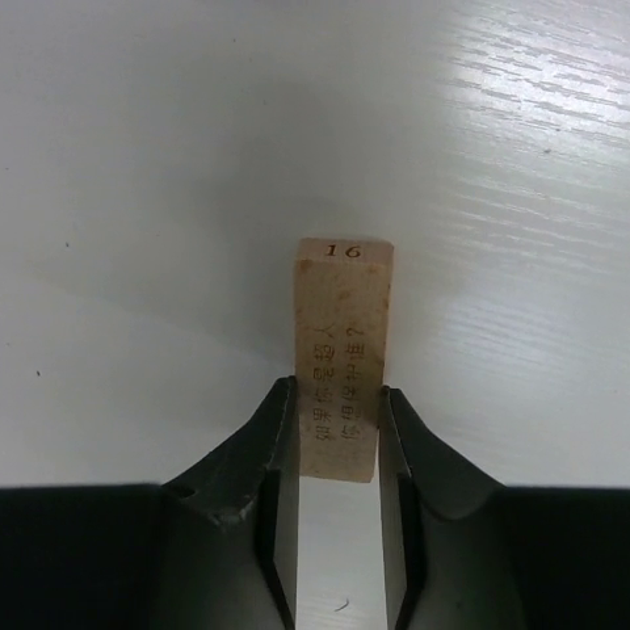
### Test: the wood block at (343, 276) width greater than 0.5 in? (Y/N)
Y

